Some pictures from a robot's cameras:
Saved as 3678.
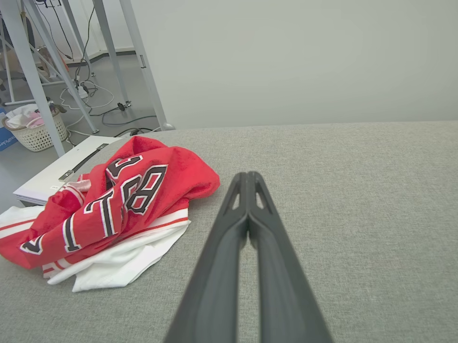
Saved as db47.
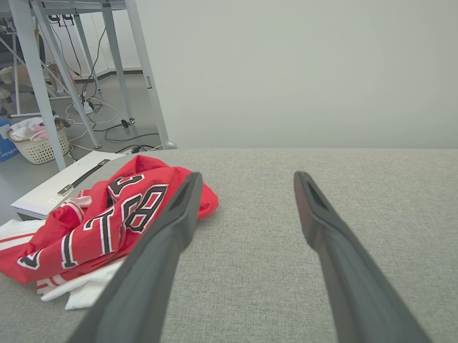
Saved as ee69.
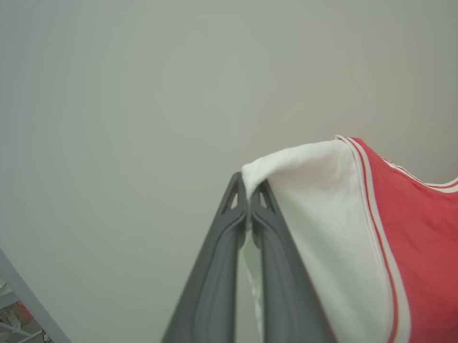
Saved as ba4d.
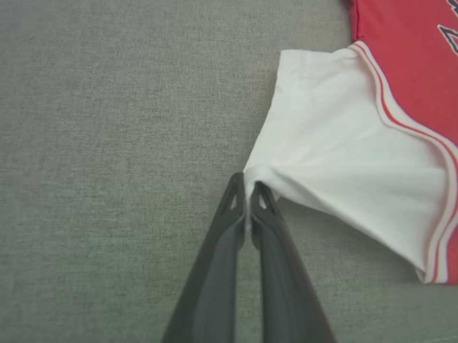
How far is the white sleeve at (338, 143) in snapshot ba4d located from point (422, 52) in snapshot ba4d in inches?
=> 4.4 in
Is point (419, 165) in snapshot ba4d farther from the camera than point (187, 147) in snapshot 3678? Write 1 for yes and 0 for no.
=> 0
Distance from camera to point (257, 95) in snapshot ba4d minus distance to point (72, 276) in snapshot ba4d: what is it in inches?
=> 1.3 in
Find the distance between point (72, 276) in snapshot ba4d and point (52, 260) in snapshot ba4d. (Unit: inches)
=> 0.5 in
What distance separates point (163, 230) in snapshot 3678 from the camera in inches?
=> 10.1 in
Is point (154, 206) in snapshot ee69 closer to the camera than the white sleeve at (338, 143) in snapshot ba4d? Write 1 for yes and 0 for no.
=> 0
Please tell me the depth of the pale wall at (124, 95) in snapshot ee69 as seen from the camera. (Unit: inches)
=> 11.7 in
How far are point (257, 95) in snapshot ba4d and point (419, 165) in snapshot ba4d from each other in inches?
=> 4.0 in
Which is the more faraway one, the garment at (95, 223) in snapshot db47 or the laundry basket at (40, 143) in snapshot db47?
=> the laundry basket
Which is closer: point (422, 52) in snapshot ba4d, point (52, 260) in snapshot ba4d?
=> point (52, 260) in snapshot ba4d
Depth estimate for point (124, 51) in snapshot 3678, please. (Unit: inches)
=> 106.3 in
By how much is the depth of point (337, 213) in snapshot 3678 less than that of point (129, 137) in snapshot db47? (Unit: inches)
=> 46.3 in
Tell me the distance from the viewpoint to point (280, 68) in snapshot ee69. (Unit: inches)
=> 11.6 in
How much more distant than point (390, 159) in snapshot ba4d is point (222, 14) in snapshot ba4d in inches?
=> 1.5 in
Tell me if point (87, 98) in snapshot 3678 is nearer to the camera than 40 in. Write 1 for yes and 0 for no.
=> 0
